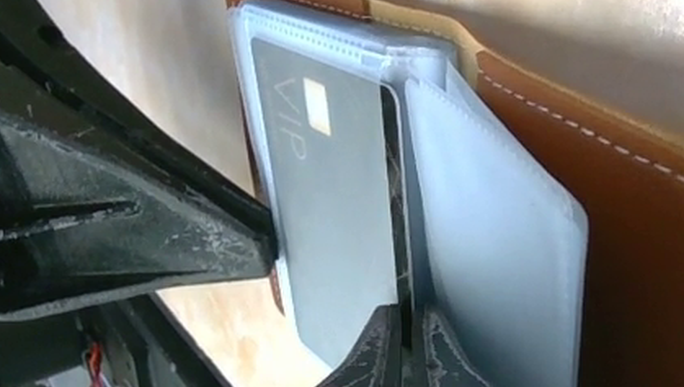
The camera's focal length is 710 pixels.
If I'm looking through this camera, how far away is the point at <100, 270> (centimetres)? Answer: 20.0 cm.
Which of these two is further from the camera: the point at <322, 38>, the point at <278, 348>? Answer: The point at <278, 348>.
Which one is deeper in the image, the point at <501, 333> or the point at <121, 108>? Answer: The point at <121, 108>.
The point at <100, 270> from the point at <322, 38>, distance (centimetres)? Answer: 10.0 cm.
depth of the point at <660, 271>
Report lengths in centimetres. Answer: 10.1 cm.
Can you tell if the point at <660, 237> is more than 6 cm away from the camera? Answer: Yep.
